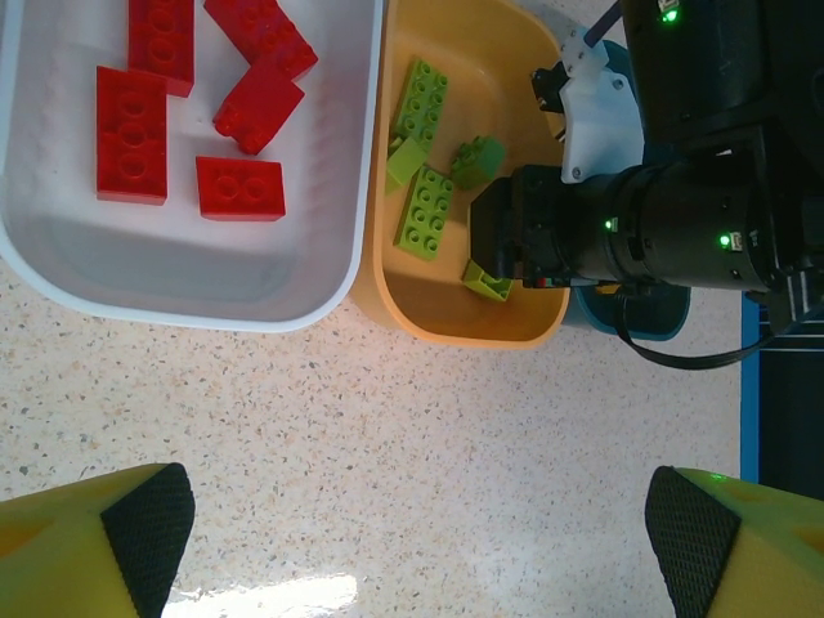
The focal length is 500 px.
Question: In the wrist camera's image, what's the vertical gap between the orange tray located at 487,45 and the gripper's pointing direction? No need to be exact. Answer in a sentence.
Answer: You need 8 centimetres up.

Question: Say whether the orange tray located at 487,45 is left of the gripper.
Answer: no

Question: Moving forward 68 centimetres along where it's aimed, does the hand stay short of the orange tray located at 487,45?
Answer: no

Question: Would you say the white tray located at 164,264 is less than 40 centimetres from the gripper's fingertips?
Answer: yes

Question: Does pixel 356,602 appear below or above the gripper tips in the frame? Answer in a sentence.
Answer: In the frame, pixel 356,602 is below the gripper tips.

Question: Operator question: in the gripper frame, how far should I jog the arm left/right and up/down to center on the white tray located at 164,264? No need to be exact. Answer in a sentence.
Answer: Move 14 centimetres left and 3 centimetres down.

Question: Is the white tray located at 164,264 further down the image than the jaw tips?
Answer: No.

